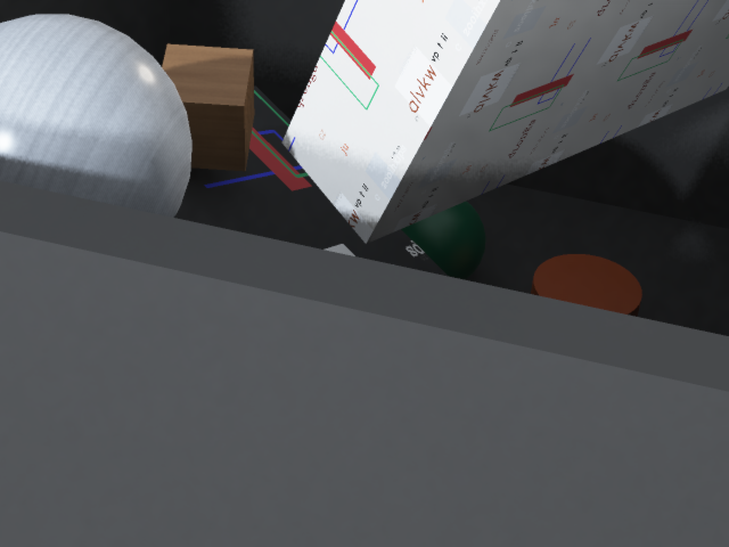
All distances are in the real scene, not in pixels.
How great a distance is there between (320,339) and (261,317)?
10mm

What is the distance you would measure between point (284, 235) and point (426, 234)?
5.28 inches

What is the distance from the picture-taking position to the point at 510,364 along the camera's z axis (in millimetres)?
228

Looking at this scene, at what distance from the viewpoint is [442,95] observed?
1.114 feet

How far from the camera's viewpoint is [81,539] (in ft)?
0.920

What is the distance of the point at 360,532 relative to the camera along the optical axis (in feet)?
0.850

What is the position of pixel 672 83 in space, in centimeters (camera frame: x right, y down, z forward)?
(9.4, -5.8, 43.9)

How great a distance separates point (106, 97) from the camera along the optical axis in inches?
13.13

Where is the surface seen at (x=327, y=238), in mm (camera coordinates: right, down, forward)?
(-12, -11, 461)

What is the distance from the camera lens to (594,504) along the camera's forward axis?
0.789ft

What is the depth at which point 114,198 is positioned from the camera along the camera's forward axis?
1.104 ft

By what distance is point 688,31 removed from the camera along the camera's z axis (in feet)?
1.350

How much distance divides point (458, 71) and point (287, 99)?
0.344 meters

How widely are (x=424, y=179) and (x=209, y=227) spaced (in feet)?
0.435

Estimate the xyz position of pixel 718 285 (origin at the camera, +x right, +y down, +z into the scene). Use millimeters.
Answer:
(151, 5, 613)

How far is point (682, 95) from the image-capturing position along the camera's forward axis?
1.492 feet

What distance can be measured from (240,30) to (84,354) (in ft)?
1.389
